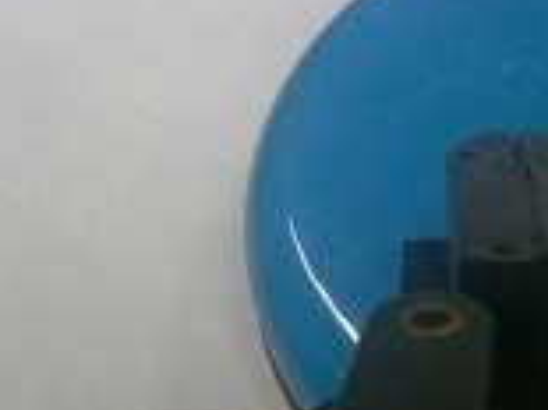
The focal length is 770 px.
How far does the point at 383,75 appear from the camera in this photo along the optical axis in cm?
14.1

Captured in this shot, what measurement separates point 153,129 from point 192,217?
2.9 centimetres

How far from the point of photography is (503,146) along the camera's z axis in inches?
3.98

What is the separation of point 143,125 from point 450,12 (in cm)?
7.9

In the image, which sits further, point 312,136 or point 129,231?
point 129,231

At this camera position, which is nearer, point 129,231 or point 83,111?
point 129,231

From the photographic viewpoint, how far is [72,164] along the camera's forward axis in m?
0.190

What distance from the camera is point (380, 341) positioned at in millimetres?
69

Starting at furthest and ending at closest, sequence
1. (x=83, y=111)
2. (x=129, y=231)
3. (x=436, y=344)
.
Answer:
(x=83, y=111)
(x=129, y=231)
(x=436, y=344)

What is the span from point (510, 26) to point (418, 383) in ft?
0.312

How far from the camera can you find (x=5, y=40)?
0.223 meters

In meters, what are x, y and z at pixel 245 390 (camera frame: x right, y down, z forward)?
(-0.004, 0.034, 0.144)

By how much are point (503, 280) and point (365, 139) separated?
6.2 centimetres

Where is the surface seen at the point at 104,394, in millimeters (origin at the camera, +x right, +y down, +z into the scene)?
(-30, 35, 153)

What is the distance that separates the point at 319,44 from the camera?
0.151 metres

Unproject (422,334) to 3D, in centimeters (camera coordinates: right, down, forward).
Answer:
(1.4, 1.2, 6.9)

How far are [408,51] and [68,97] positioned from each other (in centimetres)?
9.5

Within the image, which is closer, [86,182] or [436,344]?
[436,344]

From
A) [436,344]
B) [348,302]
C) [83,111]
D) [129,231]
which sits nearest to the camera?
[436,344]

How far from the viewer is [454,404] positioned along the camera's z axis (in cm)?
5.9

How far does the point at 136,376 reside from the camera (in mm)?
153

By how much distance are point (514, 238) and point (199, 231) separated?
98 millimetres

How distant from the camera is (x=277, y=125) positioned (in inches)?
5.65
